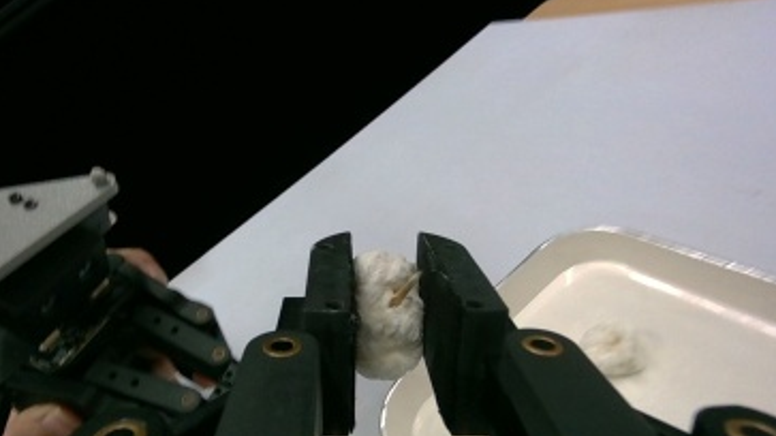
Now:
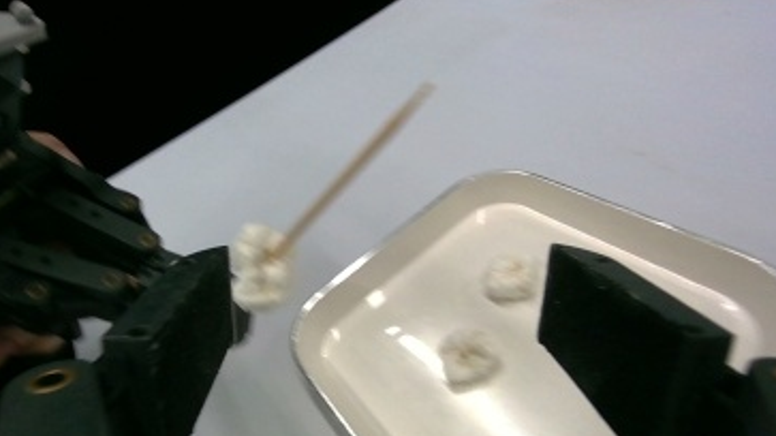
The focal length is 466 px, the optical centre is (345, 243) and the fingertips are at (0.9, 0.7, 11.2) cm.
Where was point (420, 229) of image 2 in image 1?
[503, 296]
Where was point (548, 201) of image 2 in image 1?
[643, 258]
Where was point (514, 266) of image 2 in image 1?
[612, 338]
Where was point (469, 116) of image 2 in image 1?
[548, 163]
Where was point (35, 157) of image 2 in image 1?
[124, 278]
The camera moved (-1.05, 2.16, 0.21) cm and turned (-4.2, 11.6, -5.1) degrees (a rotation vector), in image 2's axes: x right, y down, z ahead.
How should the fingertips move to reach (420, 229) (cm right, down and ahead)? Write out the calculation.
Match in image 1: (503, 296)
Lens distortion: small
Corrected for the turn = (503, 296) rotated by (4.2, -11.6, 5.1) degrees = (399, 269)
Disparity in y = 269 − 229 = 40 px
Pixels from centre = 269 − 243 = 26 px
Depth = (focal length × move down − pixels from centre × move ahead) ÷ disparity = (466 × 2.16 − 26 × 0.21) ÷ 40 = (1006.56 − 5.46) ÷ 40 = 1001.1 ÷ 40 = 25.0 cm
Right of the camera = (x − centre x) × depth ÷ focal length = (420 − 345) × 25.0 ÷ 466 = 4.0 cm
Down from the camera = (y − centre y) × depth ÷ focal length = (229 − 243) × 25.0 ÷ 466 = -0.8 cm
From the fingertips = (right, down, depth) − fingertips = (4.0, -0.8, 25.0) − (0.9, 0.7, 11.2) = (3.1, -1.5, 13.8) cm
Would closing now pinch that exact spot? no
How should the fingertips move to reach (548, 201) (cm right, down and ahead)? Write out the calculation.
Match in image 1: (643, 258)
Lens distortion: small
Corrected for the turn = (643, 258) rotated by (4.2, -11.6, 5.1) degrees = (523, 244)
Disparity in y = 244 − 201 = 43 px
Pixels from centre = 244 − 243 = 1 px
Depth = (focal length × move down − pixels from centre × move ahead) ÷ disparity = (466 × 2.16 − 1 × 0.21) ÷ 43 = (1006.56 − 0.21) ÷ 43 = 1006.35 ÷ 43 = 23.4 cm
Right of the camera = (x − centre x) × depth ÷ focal length = (548 − 345) × 23.4 ÷ 466 = 10.2 cm
Down from the camera = (y − centre y) × depth ÷ focal length = (201 − 243) × 23.4 ÷ 466 = -2.1 cm
From the fingertips = (right, down, depth) − fingertips = (10.2, -2.1, 23.4) − (0.9, 0.7, 11.2) = (9.3, -2.8, 12.2) cm
Would closing now pinch that exact spot? no
